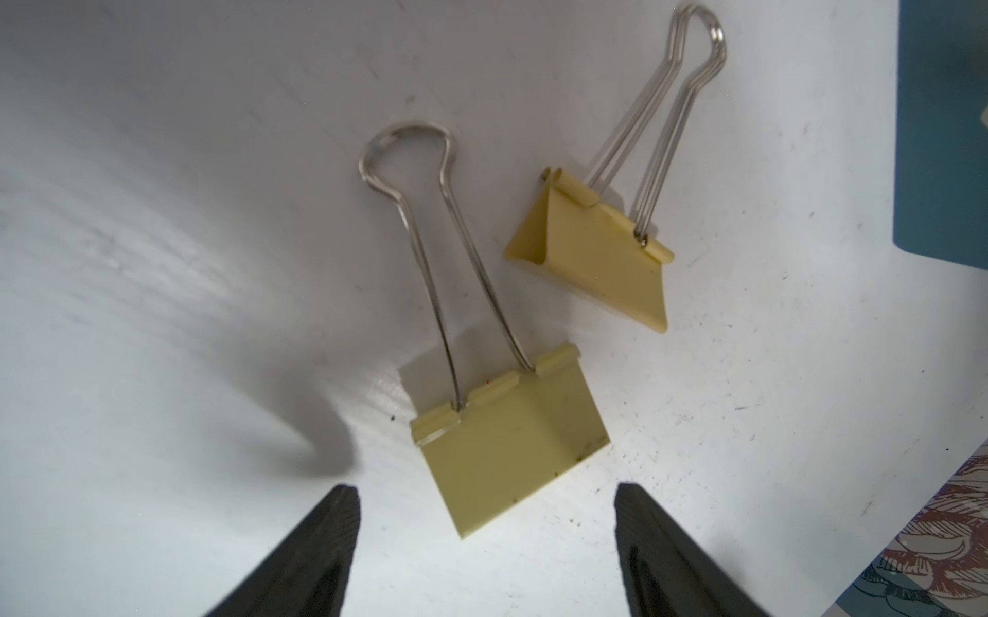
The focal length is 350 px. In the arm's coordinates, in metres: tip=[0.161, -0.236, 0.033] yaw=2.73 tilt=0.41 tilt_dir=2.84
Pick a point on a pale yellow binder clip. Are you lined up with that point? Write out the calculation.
Pale yellow binder clip: at (513, 443)
Going straight down, the gripper lands at: (488, 497)
Offset right in the image ≈ 0.009 m
Offset up in the image ≈ 0.012 m
Image right, in the arm's axes = (cos(yaw), sin(yaw)) = (cos(2.73), sin(2.73)) = (-0.916, 0.400)
Image up, in the arm's axes = (-sin(yaw), cos(yaw)) = (-0.400, -0.916)
Move = offset right * image right + offset up * image up = 0.009 * (-0.916, 0.400) + 0.012 * (-0.400, -0.916) = (-0.013, -0.007) m
New position = tip + move = (0.161, -0.236) + (-0.013, -0.007) = (0.148, -0.243) m
Distance to move = sqrt((-0.013)^2 + (-0.007)^2) = 0.015 m
Lined up (within 0.02 m)? 0.015 < 0.02, so yes
